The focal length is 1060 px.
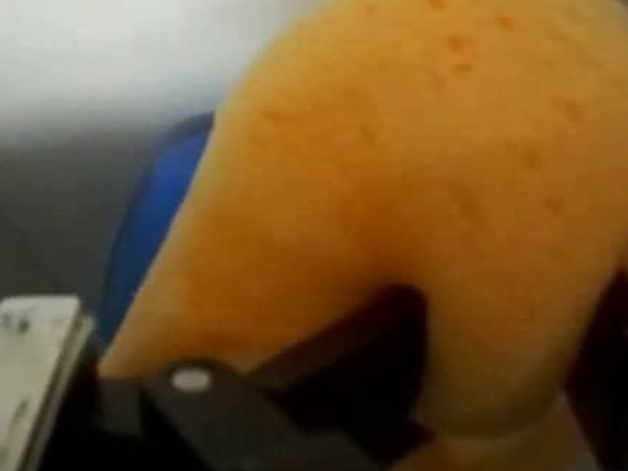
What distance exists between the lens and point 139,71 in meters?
0.233

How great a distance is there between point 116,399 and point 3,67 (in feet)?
0.451

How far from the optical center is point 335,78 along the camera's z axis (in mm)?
164

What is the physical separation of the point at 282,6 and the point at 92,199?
0.380ft

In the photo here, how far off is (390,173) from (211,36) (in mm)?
76

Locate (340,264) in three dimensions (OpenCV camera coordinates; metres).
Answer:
(0.004, 0.004, 0.157)

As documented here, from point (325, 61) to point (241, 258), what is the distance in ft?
0.113

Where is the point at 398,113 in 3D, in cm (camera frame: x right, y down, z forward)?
(1.3, -1.8, 15.9)

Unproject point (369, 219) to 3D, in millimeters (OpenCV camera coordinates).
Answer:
(8, -2, 157)

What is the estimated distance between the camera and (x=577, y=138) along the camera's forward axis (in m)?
0.152

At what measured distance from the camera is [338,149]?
15.9cm

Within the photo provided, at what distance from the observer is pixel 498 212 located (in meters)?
0.152

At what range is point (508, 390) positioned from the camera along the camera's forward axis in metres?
0.156

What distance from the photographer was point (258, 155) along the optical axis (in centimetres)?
16.0

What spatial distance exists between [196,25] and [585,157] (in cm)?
9.4

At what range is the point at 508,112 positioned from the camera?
0.506ft

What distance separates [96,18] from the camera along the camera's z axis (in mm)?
217

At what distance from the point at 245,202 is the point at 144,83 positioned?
0.089 m
